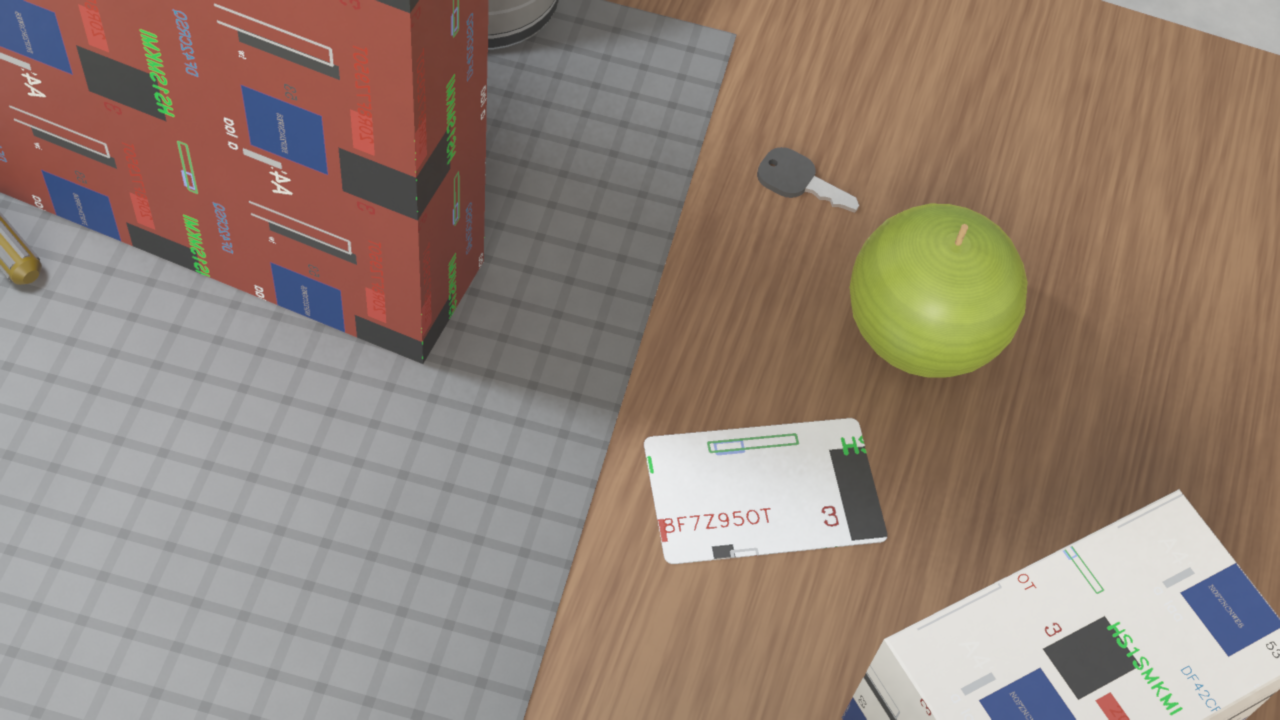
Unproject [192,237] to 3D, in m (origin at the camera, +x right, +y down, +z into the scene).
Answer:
(-0.173, -0.047, 0.639)

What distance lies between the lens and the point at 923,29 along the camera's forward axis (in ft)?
2.531

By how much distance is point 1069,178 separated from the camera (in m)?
0.731

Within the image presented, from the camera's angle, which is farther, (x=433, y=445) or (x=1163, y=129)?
(x=1163, y=129)

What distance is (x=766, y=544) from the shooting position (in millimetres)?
619

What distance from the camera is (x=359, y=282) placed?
61.6 centimetres

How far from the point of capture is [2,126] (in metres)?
0.629

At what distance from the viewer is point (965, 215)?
636 millimetres

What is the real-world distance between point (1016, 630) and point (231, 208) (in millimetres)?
317

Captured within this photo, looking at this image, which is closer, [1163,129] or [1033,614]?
[1033,614]

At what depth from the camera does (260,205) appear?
1.972 feet

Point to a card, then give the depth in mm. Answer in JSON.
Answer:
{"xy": [763, 490], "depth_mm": 632}

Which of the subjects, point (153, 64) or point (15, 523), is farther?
point (15, 523)

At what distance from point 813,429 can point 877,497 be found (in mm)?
37

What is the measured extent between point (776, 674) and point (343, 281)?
0.216 meters

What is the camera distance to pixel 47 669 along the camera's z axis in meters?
0.568

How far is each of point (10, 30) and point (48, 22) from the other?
0.022 meters

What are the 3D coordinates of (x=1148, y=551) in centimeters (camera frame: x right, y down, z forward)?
(16.9, 6.4, 55.1)
